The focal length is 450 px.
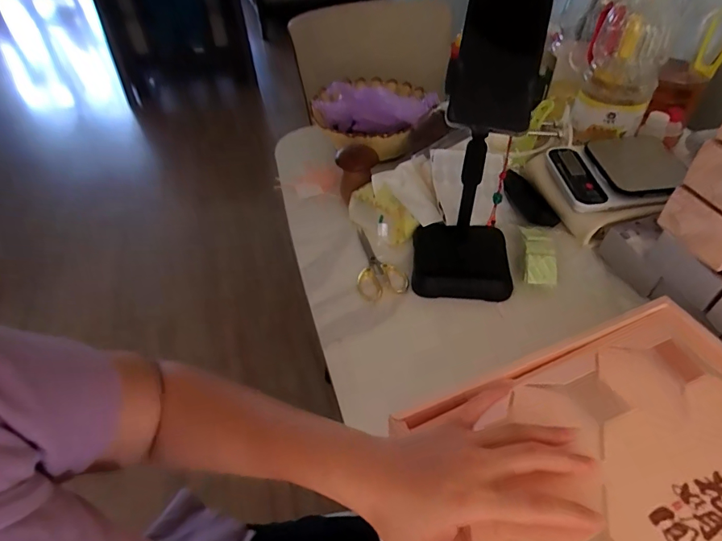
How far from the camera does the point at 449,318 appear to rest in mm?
535

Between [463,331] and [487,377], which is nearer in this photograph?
[487,377]

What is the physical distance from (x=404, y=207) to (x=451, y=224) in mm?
66

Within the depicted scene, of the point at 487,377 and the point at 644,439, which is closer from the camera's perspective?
the point at 644,439

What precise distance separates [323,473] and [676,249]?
0.427 metres

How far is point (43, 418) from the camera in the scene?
24.8 cm

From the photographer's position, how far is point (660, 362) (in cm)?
39.9

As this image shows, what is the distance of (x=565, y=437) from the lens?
0.335 metres

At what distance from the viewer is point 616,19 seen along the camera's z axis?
23.94 inches

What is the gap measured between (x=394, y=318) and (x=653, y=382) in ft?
0.868

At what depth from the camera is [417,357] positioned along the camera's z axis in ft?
1.743

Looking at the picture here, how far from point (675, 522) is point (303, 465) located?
26.4 cm

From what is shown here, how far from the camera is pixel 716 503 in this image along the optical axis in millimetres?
309

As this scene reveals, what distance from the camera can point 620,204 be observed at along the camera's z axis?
22.59 inches

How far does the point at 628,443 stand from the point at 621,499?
5.0 cm

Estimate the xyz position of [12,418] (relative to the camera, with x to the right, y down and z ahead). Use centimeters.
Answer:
(-17.5, 7.5, 23.2)

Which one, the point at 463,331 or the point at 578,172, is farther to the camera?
the point at 578,172

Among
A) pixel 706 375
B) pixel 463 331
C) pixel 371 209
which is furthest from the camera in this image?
pixel 371 209

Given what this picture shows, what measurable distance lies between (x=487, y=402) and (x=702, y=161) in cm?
32.2

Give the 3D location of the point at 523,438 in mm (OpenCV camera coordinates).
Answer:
(121, 125, 325)

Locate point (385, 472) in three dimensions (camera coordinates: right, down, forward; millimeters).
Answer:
(18, 144, 316)

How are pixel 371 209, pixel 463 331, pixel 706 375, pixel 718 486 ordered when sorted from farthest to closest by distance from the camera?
pixel 371 209, pixel 463 331, pixel 706 375, pixel 718 486

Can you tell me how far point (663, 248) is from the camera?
1.581ft
